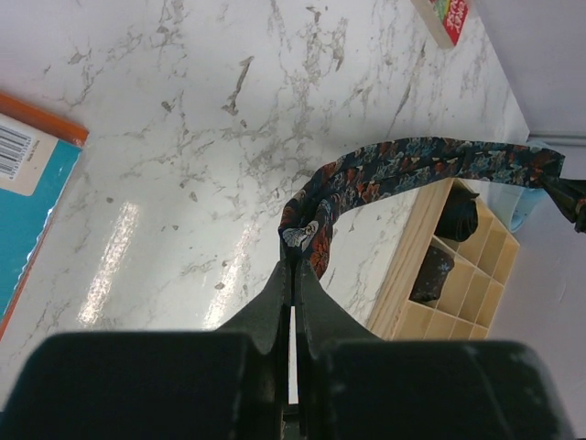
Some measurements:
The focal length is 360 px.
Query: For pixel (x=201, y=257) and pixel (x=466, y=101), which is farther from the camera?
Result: pixel (x=466, y=101)
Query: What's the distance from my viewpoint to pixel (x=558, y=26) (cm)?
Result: 58.3
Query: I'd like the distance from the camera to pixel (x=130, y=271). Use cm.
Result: 32.4
